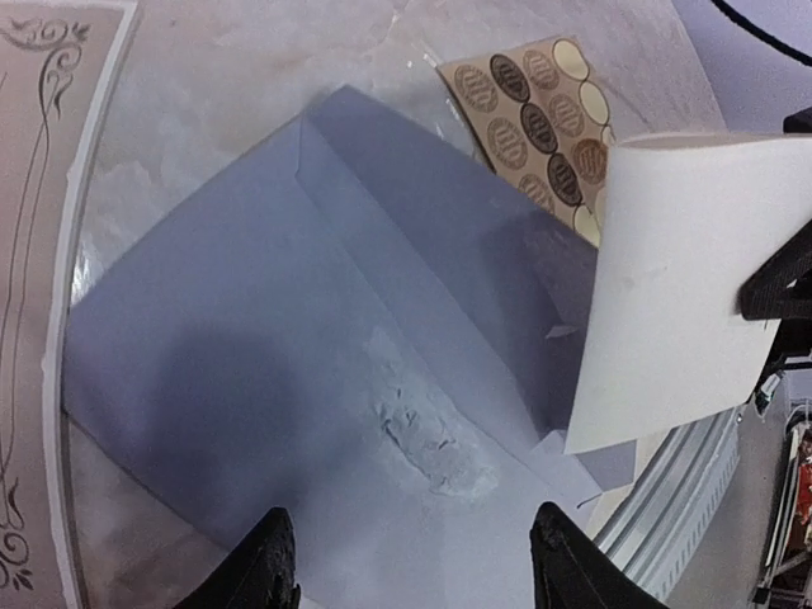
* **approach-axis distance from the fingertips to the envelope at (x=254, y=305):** 0.047 m
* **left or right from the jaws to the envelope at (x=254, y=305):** left
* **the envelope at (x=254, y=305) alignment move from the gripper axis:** left: 0.044 m, up: 0.034 m
